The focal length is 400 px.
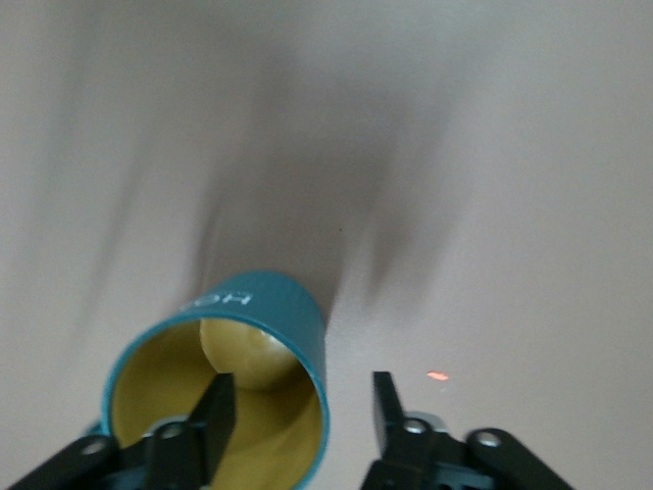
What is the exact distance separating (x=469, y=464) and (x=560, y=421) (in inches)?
6.86

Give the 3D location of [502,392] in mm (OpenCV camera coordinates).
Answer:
(103, 87, 234)

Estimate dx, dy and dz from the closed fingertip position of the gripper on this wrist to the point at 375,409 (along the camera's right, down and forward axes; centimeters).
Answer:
(2.8, 0.0, -1.9)

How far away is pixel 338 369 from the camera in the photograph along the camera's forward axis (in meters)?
0.23

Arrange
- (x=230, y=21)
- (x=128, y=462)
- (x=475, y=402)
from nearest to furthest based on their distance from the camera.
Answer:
(x=128, y=462) < (x=230, y=21) < (x=475, y=402)

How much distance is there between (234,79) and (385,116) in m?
0.08

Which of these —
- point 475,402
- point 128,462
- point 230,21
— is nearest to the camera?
point 128,462

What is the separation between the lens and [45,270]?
0.740 feet

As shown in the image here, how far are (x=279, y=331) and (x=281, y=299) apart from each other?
4.3cm

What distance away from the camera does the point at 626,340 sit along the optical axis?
22.9cm

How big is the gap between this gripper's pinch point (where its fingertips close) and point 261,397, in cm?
7.0

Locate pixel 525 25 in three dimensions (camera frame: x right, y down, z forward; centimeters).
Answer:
(10.5, -11.8, 20.8)

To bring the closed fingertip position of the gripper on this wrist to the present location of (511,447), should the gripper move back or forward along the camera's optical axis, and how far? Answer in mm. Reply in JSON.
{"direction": "back", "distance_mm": 62}

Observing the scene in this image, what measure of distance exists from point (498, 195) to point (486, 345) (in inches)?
3.43

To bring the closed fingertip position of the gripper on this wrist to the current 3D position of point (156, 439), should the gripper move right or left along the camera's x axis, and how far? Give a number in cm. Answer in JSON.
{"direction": "left", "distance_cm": 3.8}

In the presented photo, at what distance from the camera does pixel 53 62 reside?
211mm

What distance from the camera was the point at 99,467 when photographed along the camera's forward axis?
0.327 ft

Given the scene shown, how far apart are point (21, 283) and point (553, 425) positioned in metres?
0.33

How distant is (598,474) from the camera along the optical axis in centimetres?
24.0

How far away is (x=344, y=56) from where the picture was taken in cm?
21.0

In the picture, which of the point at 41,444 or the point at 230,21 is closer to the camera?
the point at 230,21

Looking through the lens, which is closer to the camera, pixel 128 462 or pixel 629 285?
pixel 128 462

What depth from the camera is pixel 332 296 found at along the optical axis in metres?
0.23

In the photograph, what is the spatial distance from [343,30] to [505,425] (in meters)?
0.24

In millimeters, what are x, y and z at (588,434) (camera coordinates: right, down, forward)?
(157, 114, 237)

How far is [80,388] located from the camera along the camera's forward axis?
9.23 inches

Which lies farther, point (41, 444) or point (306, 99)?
point (41, 444)
